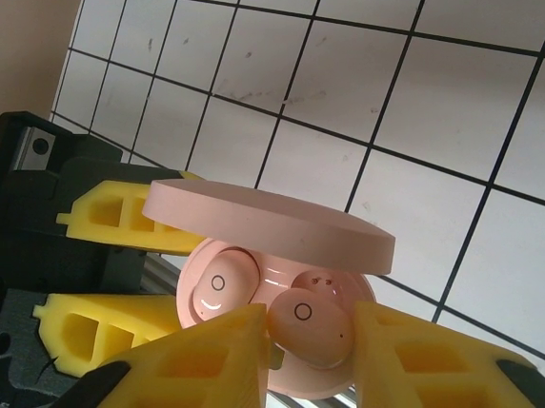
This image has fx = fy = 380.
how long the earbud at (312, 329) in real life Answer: 0.021 m
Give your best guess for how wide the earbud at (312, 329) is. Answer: 0.014 m
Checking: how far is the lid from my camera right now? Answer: 0.069 m
